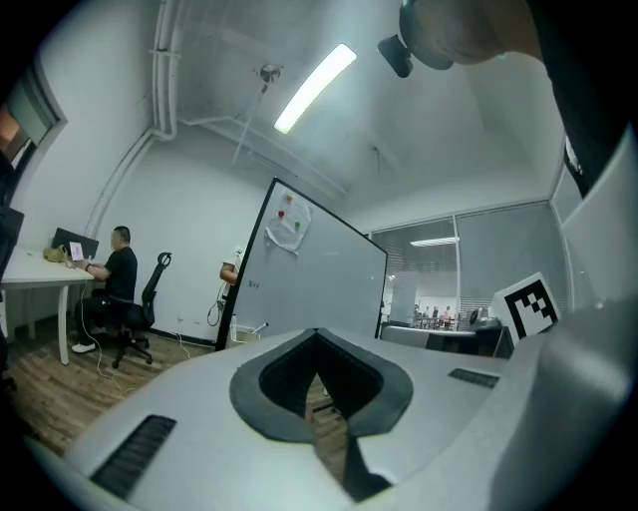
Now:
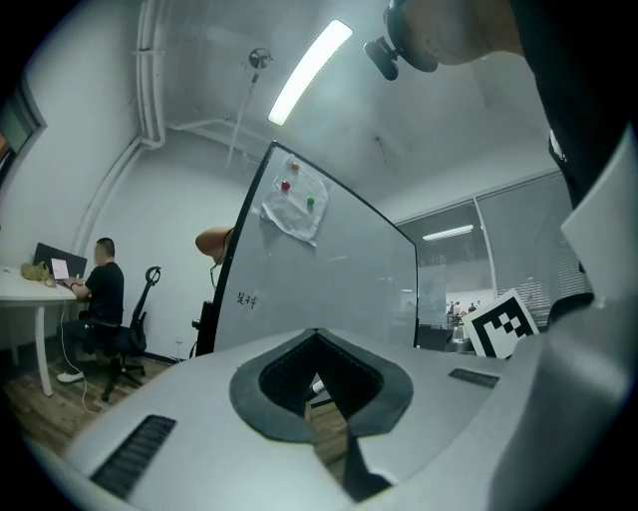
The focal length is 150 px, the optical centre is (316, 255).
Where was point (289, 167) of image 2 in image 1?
[285, 198]
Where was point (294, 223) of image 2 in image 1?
[285, 239]
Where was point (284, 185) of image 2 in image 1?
[280, 213]
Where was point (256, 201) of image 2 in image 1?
[262, 225]
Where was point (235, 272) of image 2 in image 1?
[248, 268]
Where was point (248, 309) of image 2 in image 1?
[255, 292]
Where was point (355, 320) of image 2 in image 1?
[322, 305]
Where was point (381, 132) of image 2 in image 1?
[378, 143]
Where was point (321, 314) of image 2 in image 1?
[297, 297]
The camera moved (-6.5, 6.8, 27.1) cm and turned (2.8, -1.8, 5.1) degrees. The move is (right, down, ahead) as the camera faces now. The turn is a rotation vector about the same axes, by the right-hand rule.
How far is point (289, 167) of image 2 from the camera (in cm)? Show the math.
In image 1: (285, 198)
Lens distortion: too large to triangulate
Depth by eye ≈ 46.8 cm
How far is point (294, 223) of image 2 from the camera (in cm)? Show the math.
In image 1: (285, 239)
Lens distortion: small
Corrected for the turn = (285, 239) rotated by (-2.8, 1.8, -5.1) degrees = (289, 249)
Disparity in y = 249 − 223 = 26 px
Pixels from centre = 249 − 255 = -6 px
Depth = (focal length × move down − pixels from centre × move ahead) ÷ disparity = (150 × 6.8 − (-6) × 27.1) ÷ 26 = (1020 − (-162.6)) ÷ 26 = 1182.6 ÷ 26 = 45.5 cm
